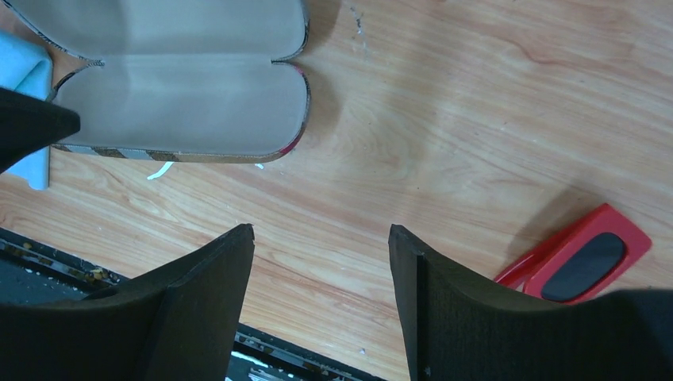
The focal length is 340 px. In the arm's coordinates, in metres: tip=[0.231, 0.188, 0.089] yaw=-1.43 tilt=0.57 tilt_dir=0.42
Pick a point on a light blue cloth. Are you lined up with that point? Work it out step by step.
Light blue cloth: pixel (26, 65)
Where the gripper would land: (344, 183)
Error right in the image ≈ -0.207 m
Error up in the image ≈ 0.073 m
Image right, in the arm's axes = (cos(yaw), sin(yaw)) = (cos(-1.43), sin(-1.43)) = (0.140, -0.990)
Image up, in the arm's axes = (-sin(yaw), cos(yaw)) = (0.990, 0.140)
Move = error right · image right + error up · image up = -0.207 · (0.140, -0.990) + 0.073 · (0.990, 0.140) = (0.043, 0.215) m
New position = tip + move = (0.231, 0.188) + (0.043, 0.215) = (0.274, 0.403) m
Distance to move = √(0.043² + 0.215²) = 0.219 m
Lined up (within 0.02 m)? 0.219 ≥ 0.02, so no
